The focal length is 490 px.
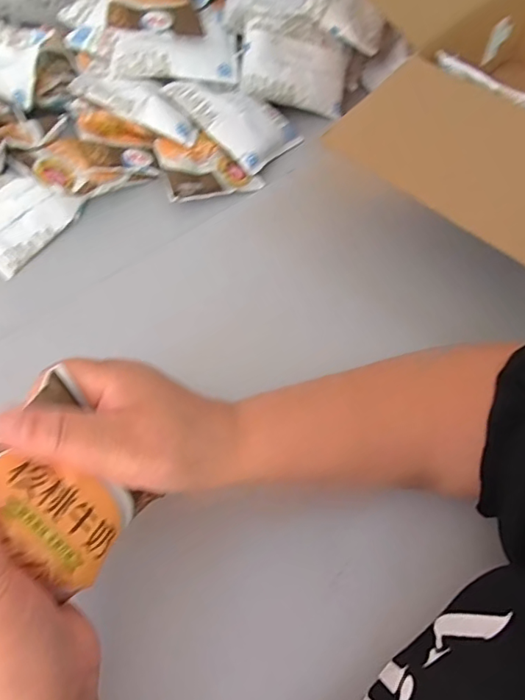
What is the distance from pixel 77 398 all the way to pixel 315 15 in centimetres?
52.4

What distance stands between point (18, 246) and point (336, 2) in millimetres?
434

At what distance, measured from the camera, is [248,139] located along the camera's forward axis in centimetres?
50.9

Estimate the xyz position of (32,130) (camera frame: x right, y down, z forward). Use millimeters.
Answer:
(-225, -214, 482)

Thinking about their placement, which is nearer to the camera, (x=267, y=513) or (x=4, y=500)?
(x=4, y=500)

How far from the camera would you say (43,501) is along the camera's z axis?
0.751 ft

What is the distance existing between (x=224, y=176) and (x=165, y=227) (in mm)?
79

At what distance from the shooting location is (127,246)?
1.608 ft

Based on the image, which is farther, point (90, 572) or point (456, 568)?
point (456, 568)

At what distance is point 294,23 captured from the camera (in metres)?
0.54

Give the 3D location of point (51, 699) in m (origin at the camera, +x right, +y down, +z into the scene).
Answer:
(-0.088, 0.145, 0.205)

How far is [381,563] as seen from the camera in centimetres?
32.0

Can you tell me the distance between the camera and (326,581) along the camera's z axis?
0.32 metres

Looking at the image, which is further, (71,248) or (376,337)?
(71,248)

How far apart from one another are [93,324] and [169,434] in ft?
0.79

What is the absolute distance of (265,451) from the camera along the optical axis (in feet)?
0.90

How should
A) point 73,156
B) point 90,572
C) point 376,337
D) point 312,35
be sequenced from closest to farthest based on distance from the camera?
1. point 90,572
2. point 376,337
3. point 73,156
4. point 312,35

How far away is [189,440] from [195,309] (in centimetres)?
23.1

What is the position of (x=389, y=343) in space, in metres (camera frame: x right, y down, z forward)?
(0.108, -0.006, 0.419)

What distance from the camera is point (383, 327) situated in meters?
0.42

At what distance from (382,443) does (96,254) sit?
1.102 feet

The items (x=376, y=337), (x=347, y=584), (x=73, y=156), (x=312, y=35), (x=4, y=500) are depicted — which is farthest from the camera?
(x=312, y=35)

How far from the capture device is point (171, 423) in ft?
0.83
